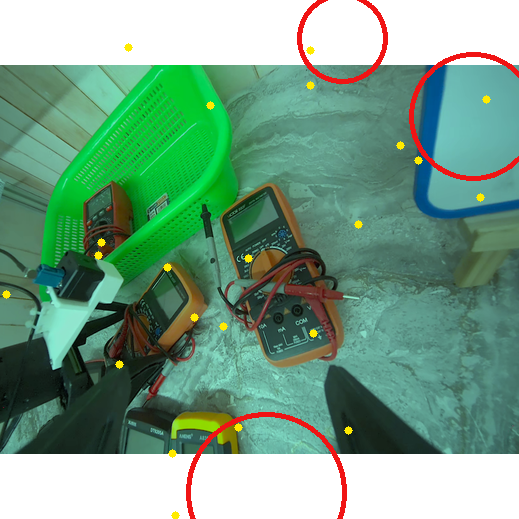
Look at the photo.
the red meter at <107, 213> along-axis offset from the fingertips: 30.6 centimetres
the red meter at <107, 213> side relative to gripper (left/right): left
